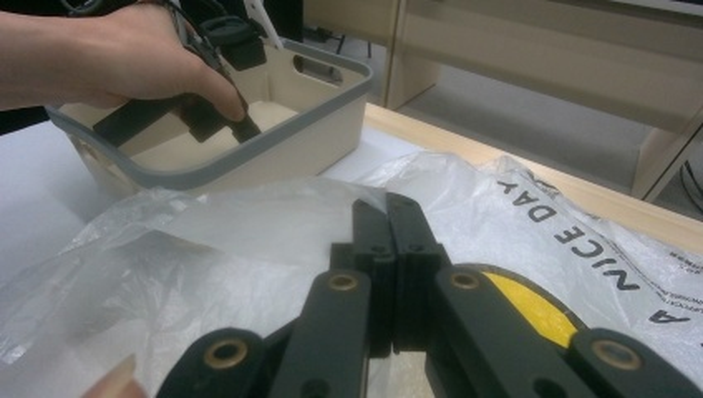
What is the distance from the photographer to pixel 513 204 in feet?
0.854

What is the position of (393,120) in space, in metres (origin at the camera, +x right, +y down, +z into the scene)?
(0.062, -0.114, 0.522)

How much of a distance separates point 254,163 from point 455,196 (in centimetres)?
16.1

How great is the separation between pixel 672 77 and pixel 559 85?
0.332 meters

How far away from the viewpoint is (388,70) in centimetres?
177.9

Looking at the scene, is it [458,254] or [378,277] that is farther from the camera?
[458,254]

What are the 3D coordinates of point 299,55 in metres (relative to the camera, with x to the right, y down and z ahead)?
(-0.065, -0.182, 0.456)

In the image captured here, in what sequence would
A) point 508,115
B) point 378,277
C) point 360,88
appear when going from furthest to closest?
point 508,115 → point 360,88 → point 378,277

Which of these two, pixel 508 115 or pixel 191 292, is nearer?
pixel 191 292

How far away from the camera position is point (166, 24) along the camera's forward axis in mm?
270

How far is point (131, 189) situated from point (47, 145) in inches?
9.04

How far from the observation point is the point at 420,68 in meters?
2.007

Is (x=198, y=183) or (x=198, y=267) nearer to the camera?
(x=198, y=183)

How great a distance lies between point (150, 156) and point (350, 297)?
40.6cm

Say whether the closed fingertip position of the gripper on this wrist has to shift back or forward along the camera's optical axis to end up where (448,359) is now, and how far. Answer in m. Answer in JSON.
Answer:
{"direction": "back", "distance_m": 0.045}

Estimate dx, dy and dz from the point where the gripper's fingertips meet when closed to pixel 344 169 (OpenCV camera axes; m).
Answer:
(-0.017, -0.039, 0.292)

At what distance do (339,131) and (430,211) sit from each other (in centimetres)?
15.6

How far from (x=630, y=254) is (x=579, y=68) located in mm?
1406

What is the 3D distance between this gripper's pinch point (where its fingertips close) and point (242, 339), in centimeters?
6.2

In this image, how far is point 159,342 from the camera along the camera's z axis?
24.3 centimetres

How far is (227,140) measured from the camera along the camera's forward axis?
430 millimetres

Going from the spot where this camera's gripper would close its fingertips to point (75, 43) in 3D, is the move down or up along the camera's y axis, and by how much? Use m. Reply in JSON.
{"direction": "up", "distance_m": 0.103}

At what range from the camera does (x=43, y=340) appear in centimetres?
24.0

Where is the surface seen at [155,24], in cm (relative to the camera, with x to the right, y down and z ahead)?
(-14.4, -12.8, 26.2)

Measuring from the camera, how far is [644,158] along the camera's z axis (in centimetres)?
164.1

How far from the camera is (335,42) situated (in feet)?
8.453

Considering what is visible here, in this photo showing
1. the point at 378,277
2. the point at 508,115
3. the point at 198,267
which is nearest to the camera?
the point at 378,277
